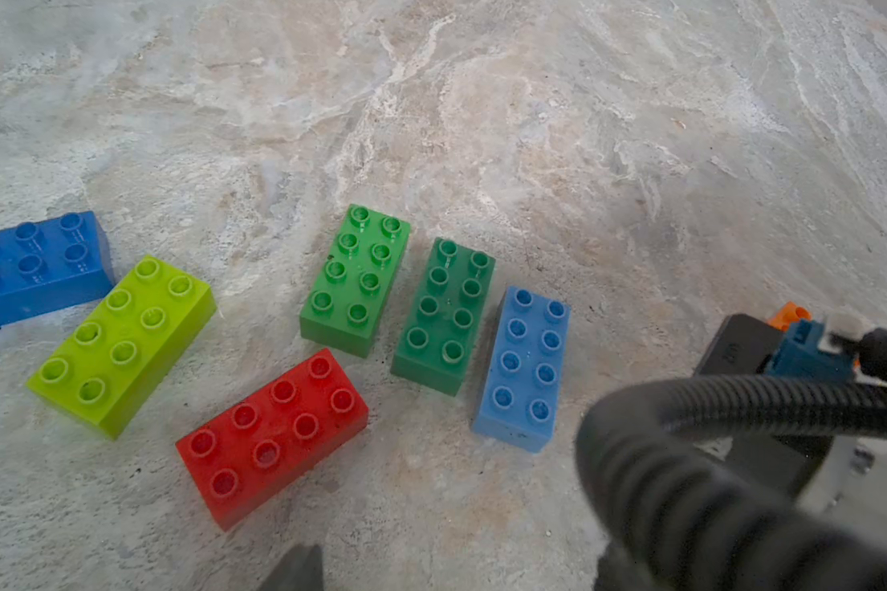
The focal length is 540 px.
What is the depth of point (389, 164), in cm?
30.5
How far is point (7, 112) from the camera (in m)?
0.277
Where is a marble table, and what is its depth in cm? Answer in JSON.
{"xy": [461, 42], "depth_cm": 37.7}
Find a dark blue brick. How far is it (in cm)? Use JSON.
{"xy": [5, 272], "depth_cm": 21.1}
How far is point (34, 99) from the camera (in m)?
0.284
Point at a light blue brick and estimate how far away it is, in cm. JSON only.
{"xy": [522, 368], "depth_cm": 23.0}
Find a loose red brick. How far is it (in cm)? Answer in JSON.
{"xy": [270, 435], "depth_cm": 19.7}
